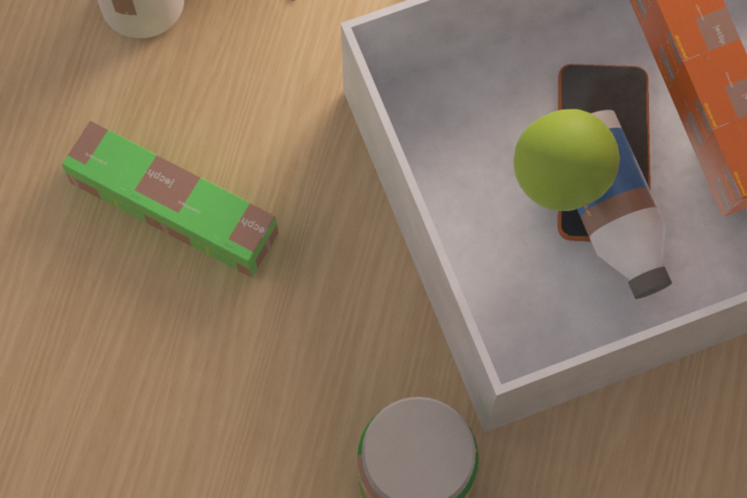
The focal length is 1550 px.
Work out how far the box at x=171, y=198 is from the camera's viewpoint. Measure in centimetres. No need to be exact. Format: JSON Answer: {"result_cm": 118}
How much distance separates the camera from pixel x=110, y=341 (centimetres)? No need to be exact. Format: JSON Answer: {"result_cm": 119}
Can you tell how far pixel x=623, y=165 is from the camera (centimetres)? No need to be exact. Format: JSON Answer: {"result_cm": 116}
